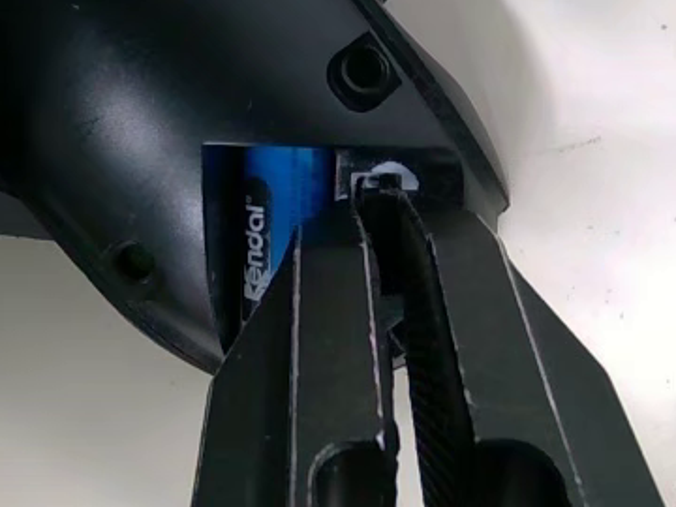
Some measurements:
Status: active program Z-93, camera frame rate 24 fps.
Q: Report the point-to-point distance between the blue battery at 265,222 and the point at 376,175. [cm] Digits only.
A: 1.8
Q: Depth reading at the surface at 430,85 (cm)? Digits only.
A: 9.8
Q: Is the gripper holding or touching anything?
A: Unclear; its tips are at a small dark and whitish part in the opening
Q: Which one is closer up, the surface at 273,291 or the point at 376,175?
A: surface at 273,291
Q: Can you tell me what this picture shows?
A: A black gripper reaches towards an open compartment in a curved black plastic device, with a blue cylinder inside it, on a pale surface.
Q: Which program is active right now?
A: The active program is Z-93.
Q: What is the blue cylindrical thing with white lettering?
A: A battery
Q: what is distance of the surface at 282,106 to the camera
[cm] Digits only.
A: 9.5
